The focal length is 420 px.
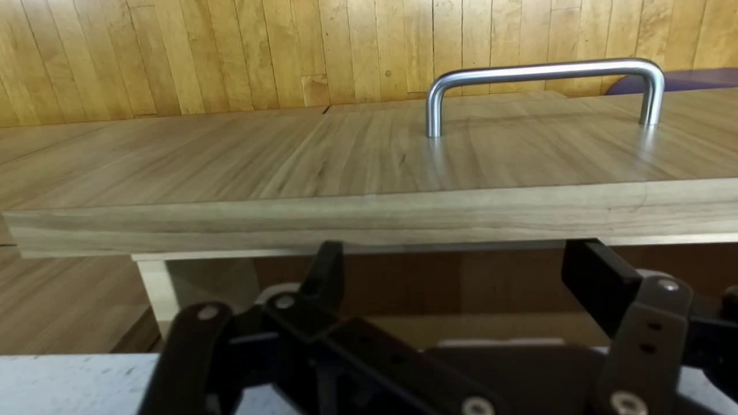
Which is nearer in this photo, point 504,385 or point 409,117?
point 504,385

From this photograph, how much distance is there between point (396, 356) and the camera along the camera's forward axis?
8.3cm

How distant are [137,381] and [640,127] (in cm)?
23.6

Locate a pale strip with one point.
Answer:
[501, 342]

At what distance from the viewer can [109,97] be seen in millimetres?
968

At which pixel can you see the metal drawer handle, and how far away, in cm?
(545, 72), 19.3 cm

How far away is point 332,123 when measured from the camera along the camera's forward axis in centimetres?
25.7

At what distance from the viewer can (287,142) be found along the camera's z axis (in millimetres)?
222

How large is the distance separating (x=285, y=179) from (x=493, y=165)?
8.1cm

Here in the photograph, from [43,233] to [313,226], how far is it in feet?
0.34

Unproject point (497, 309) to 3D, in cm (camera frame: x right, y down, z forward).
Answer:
(8.4, 7.3, 28.5)

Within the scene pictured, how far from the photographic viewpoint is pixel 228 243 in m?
0.16

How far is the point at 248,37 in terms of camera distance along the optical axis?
0.90 metres

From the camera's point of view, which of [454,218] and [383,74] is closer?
[454,218]

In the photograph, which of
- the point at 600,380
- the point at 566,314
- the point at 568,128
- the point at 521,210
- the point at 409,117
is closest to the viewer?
the point at 600,380

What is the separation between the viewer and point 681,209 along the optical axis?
0.14 m

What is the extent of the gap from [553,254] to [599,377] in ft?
0.67

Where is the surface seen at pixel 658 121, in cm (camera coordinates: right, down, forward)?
(13.7, -3.9, 20.2)

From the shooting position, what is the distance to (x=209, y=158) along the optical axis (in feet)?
0.67
